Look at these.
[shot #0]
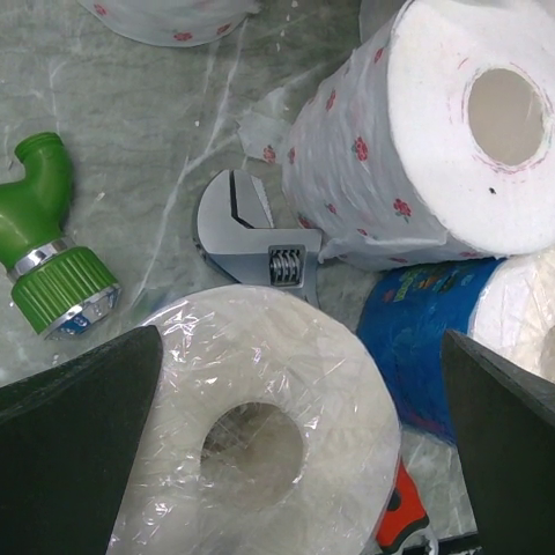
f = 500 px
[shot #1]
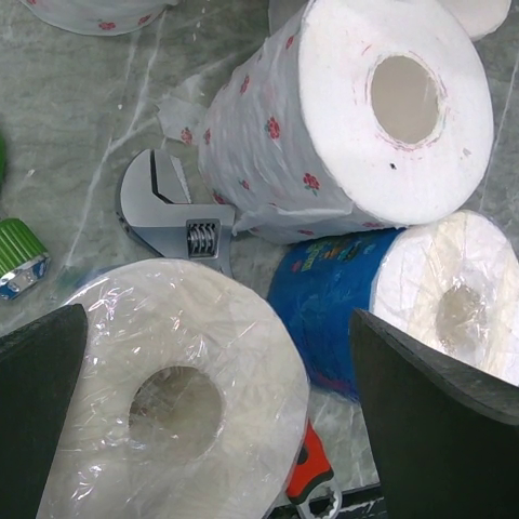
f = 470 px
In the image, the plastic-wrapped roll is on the right.
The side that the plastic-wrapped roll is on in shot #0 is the right.
